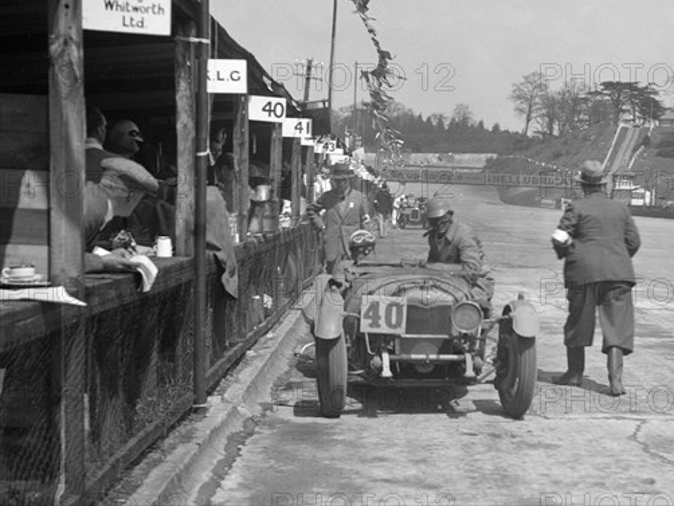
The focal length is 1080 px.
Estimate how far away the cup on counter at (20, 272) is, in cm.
455.1
